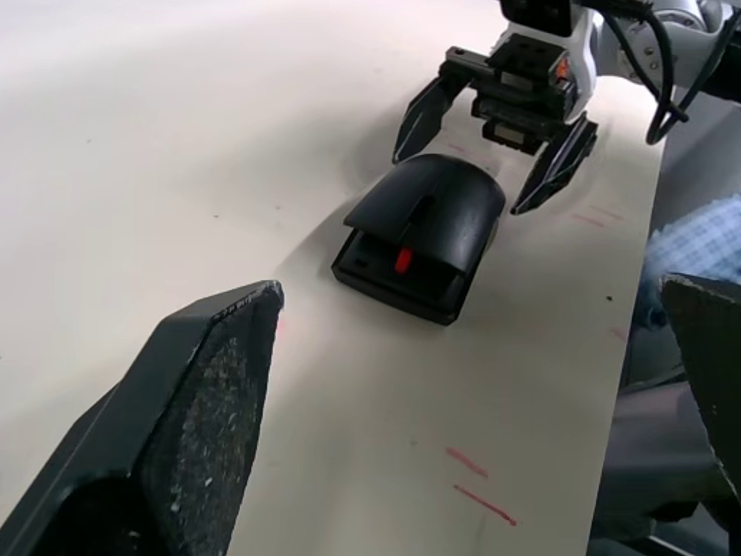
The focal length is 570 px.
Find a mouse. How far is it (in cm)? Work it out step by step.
Location: (425, 224)
Edges: (358, 202), (482, 257)
Apparent span = √((482 - 358)² + (257 - 202)²) = 136 px
Physical span ≈ 5.9 cm
Distance from the camera = focal length · physical span / apparent span = 570 · 5.9 / 136 = 24.7 cm
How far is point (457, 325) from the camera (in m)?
0.241
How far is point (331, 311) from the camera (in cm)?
23.1
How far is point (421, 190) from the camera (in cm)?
25.8
